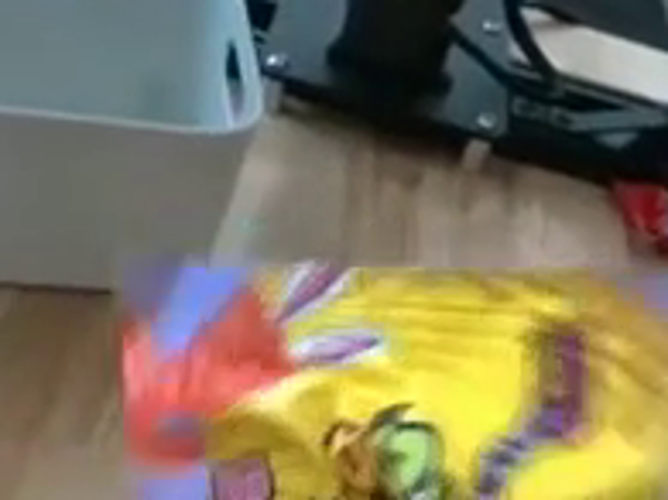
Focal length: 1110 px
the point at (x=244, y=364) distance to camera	11.9 centimetres
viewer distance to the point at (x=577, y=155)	57.8 centimetres
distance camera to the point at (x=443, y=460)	9.3 centimetres
